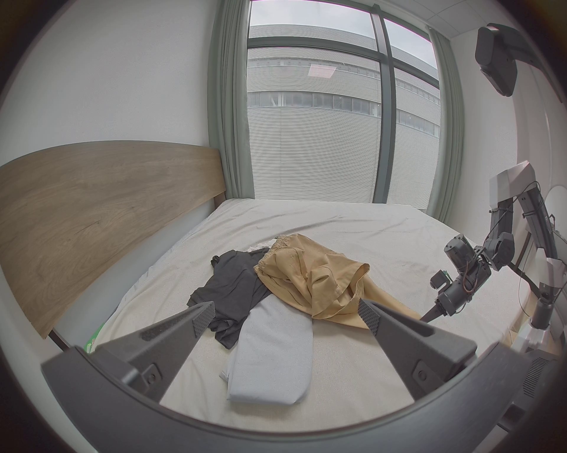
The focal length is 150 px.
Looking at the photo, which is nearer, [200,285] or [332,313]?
[332,313]

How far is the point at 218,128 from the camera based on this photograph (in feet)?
3.70

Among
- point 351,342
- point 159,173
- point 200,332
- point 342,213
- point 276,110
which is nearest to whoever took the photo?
point 200,332

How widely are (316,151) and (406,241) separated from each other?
3.693ft

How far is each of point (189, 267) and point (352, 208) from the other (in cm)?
120.6

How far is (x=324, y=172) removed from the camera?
4.786 ft

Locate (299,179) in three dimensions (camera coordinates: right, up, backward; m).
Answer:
(0.161, 0.473, -1.478)

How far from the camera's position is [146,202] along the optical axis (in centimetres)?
48.7

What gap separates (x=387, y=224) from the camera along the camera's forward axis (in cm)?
89.2

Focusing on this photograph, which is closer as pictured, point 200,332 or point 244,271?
point 200,332

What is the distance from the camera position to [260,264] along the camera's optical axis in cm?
43.2

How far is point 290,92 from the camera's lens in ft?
3.80

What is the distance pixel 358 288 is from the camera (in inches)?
14.09

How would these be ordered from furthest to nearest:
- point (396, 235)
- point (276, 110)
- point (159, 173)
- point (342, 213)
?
1. point (276, 110)
2. point (342, 213)
3. point (396, 235)
4. point (159, 173)

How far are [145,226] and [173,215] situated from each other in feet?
0.62

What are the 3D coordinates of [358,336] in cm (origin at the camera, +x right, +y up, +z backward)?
(17.6, -25.8, -28.8)

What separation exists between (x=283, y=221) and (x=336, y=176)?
916 millimetres

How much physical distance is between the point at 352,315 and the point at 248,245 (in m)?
0.48

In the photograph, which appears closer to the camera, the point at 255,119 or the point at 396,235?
the point at 396,235

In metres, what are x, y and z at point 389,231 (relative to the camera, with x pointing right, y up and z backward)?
(0.621, -0.027, -0.792)

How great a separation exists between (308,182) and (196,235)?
3.784ft

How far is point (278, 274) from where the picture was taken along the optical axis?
0.40 meters

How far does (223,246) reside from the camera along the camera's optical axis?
2.087ft
